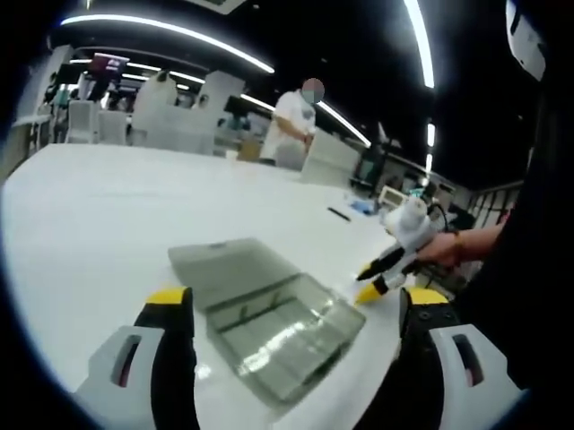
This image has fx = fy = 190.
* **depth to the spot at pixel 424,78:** 159 centimetres
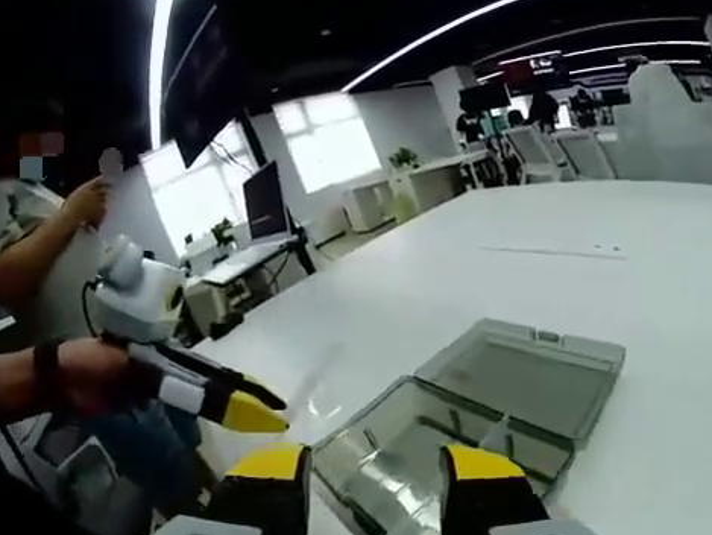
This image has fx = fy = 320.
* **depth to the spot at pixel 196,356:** 27 centimetres
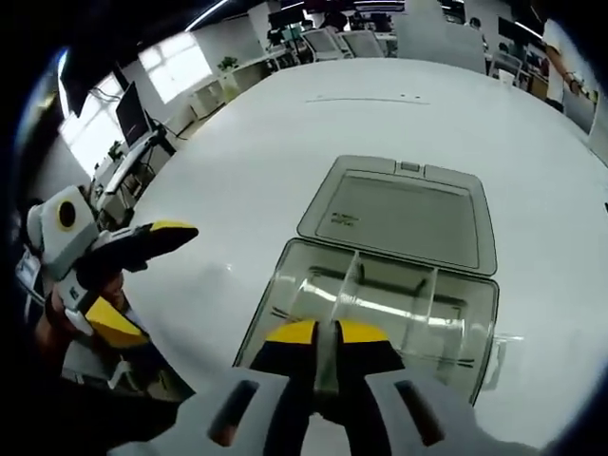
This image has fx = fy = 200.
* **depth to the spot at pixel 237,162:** 34 centimetres
